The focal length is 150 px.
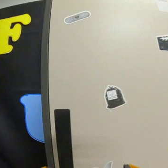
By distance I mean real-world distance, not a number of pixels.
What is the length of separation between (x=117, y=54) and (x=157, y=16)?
0.503 ft

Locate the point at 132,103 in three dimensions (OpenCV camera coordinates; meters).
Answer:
(0.093, 0.043, 0.283)

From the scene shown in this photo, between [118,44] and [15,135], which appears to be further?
[15,135]

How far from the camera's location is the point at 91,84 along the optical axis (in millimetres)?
297

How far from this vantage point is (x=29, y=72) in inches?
31.86

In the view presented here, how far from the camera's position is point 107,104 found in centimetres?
28.9

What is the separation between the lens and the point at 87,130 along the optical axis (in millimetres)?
289

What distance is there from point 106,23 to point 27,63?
2.027 ft

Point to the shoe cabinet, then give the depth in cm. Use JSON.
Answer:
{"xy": [126, 106], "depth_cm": 28.4}

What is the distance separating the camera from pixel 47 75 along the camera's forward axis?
31.1 cm

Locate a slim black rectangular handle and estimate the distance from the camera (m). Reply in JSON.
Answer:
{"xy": [64, 139], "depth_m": 0.293}

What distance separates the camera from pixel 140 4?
0.999ft

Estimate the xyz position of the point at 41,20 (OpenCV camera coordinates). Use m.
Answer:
(-0.249, -0.442, 0.819)

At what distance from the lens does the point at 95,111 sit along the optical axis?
291 millimetres

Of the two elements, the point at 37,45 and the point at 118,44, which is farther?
the point at 37,45

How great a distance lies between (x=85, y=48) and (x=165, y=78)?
0.578 ft

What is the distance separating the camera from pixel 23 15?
827mm

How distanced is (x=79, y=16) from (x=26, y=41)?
1.969 ft
